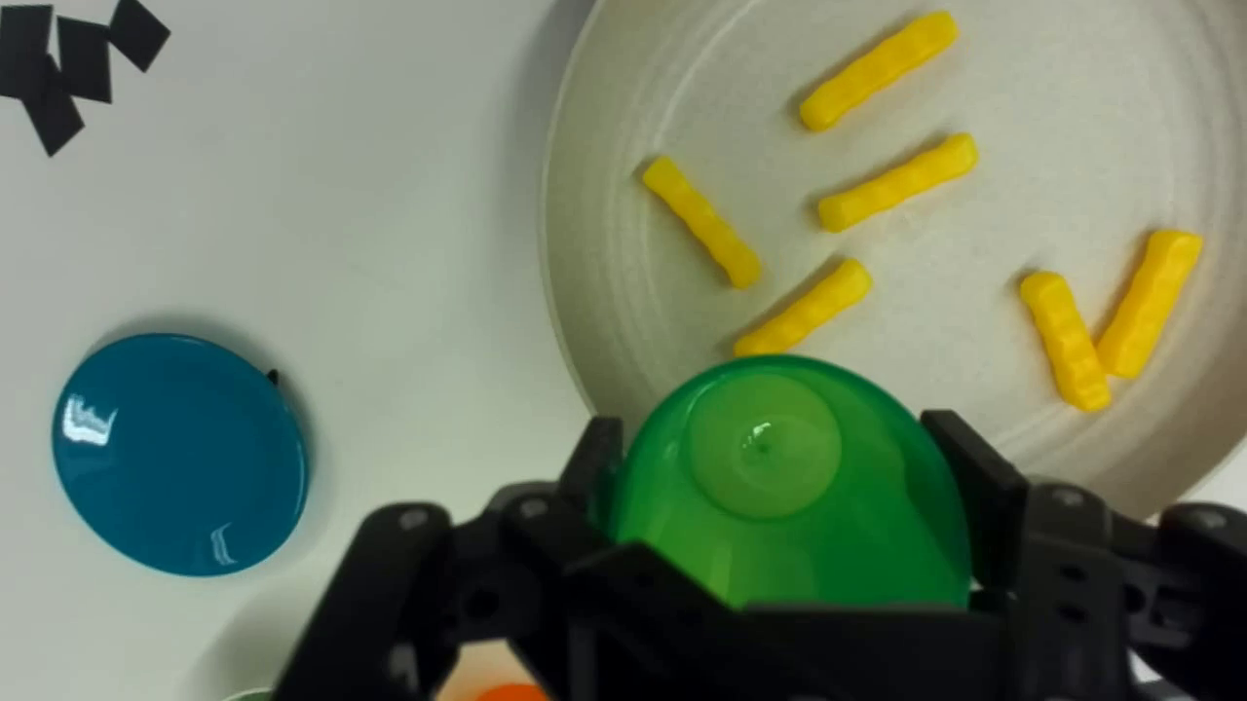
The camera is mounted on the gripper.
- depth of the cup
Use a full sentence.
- The cup sits 14.6 cm from the camera.
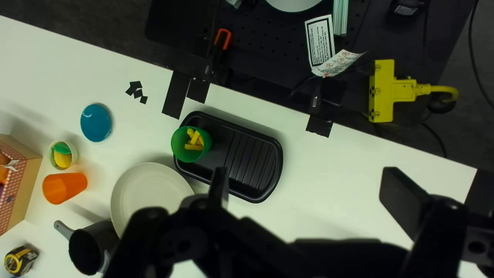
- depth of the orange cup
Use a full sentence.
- The orange cup sits 70.1 cm from the camera.
